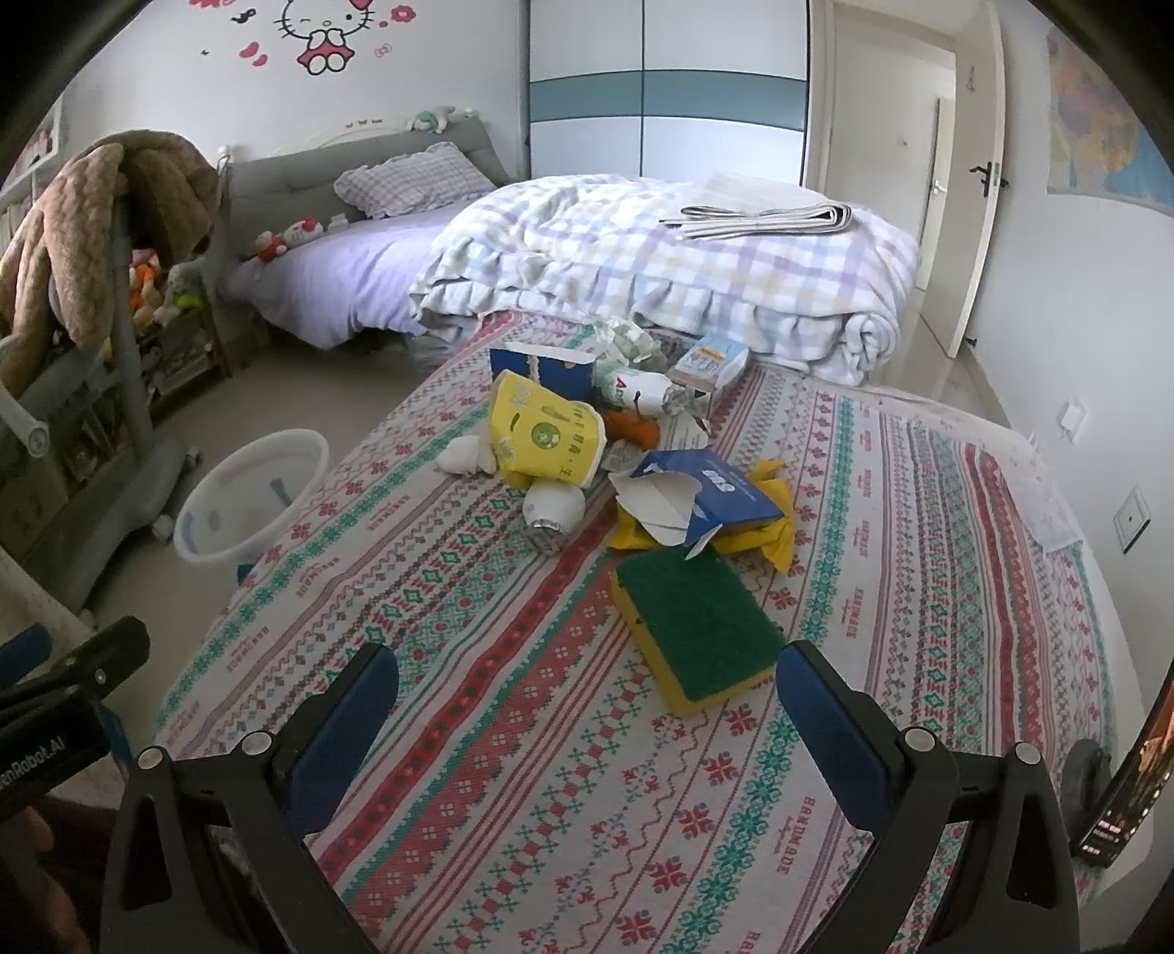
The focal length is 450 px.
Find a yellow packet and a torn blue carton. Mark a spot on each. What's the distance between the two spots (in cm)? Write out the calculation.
Yellow packet: pixel (548, 435), depth: about 25.4 cm
Torn blue carton: pixel (564, 372), depth: about 34.8 cm
Difference in the image plane: about 6.9 cm
Depth difference = 34.8 - 25.4 = 9.4 cm
Straight-line distance = sqrt(difference in the image plane^2 + depth difference^2) = sqrt(6.9^2 + 9.4^2) = 11.7 cm
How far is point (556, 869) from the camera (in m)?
0.147
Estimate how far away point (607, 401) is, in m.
0.369
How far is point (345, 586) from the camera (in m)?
0.246
